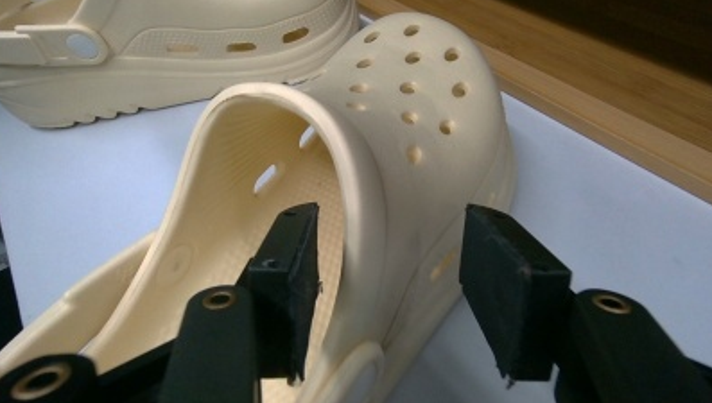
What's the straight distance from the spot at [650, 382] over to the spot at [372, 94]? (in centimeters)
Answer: around 12.1 centimeters
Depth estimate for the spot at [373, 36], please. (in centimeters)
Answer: around 18.8 centimeters
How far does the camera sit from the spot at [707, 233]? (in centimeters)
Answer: around 17.6 centimeters
